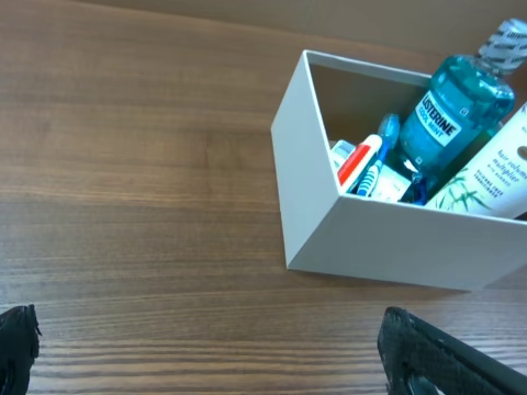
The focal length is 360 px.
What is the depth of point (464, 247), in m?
0.267
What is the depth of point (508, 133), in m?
0.261
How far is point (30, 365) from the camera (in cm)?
9.2
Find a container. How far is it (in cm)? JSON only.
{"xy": [355, 236], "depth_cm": 25.9}
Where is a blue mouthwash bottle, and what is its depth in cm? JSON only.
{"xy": [467, 103], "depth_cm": 30.8}
